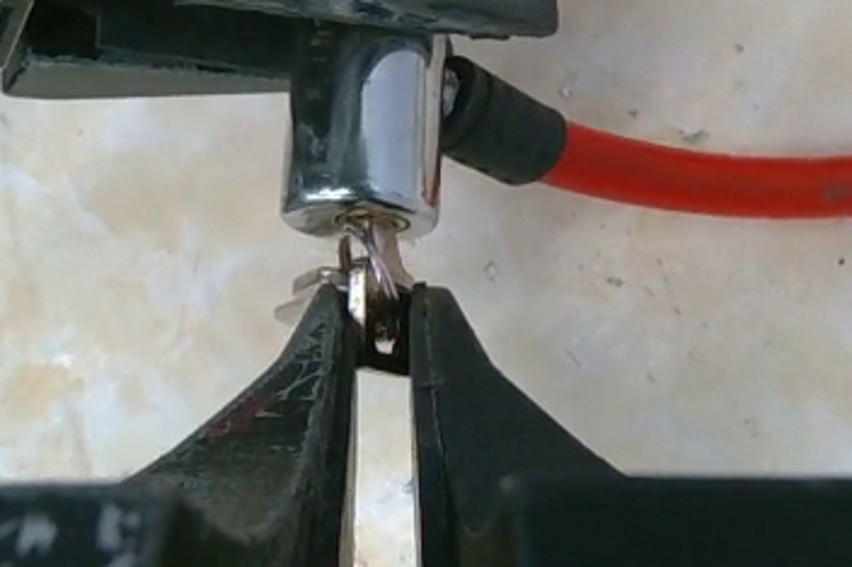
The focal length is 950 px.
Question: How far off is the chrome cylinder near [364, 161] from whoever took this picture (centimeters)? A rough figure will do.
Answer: 14 centimeters

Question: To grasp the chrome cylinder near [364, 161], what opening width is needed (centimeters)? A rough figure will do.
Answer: 2 centimeters

